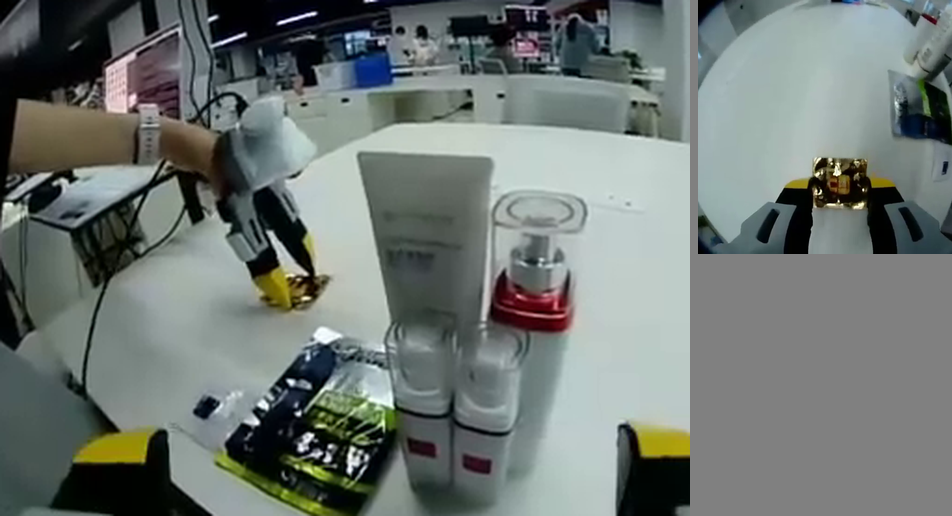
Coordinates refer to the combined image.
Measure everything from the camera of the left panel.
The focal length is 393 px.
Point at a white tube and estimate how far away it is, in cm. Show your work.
Position in the image: (424, 246)
Edge pixels: (374, 239), (489, 241)
Size in the image = √((489 − 374)² + (241 − 239)²) = 115 px
True size ≈ 5.2 cm
Distance = focal length × true size / size in the image = 393 × 5.2 / 115 = 17.8 cm
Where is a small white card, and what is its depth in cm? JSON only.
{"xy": [203, 405], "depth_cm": 28.3}
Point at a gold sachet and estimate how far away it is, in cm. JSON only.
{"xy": [305, 294], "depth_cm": 41.2}
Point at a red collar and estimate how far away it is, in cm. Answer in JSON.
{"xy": [535, 314], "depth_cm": 15.1}
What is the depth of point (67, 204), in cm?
49.6
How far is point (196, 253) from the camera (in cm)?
54.9
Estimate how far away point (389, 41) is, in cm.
511.1
